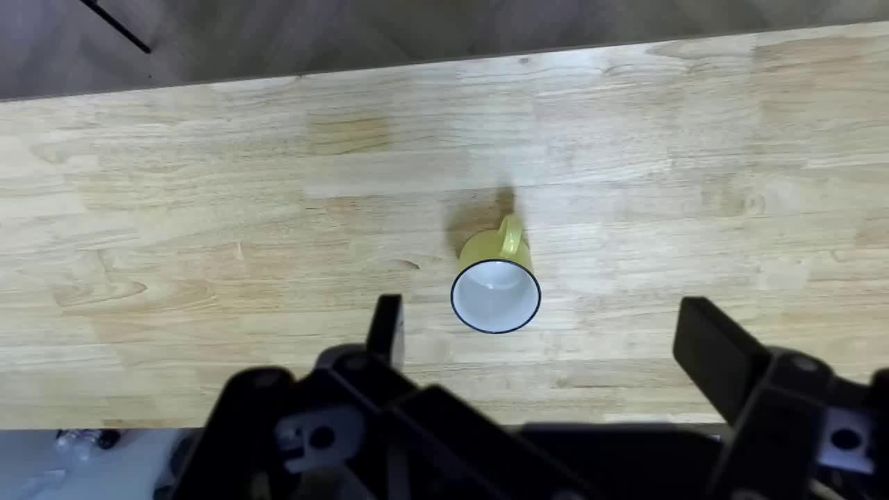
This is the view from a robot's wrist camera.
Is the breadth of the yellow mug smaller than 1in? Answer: no
